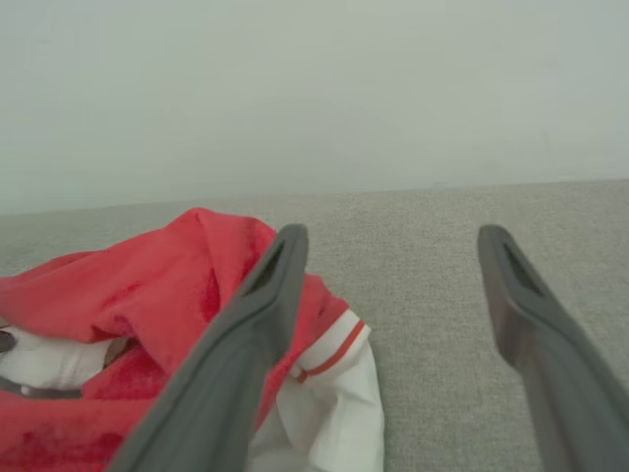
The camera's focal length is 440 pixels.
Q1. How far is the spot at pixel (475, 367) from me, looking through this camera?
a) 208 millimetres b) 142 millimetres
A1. a

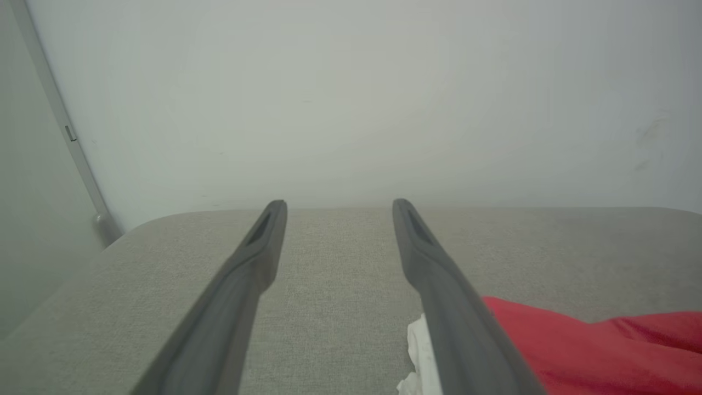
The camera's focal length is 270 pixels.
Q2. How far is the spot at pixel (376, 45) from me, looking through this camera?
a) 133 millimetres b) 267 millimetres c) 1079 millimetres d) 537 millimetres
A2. d

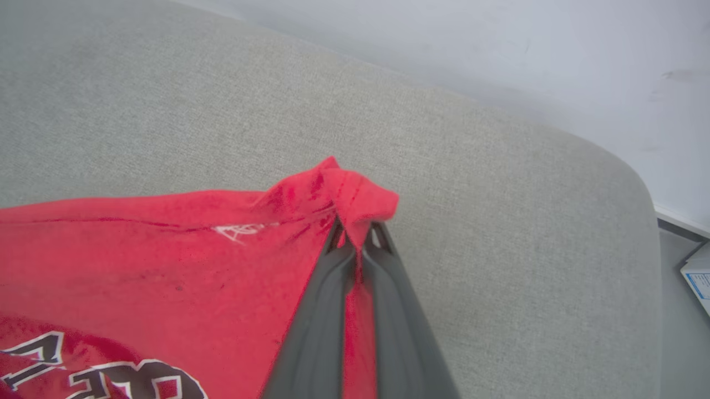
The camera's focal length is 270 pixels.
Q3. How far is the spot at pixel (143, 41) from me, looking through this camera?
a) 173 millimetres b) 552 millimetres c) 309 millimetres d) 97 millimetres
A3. c

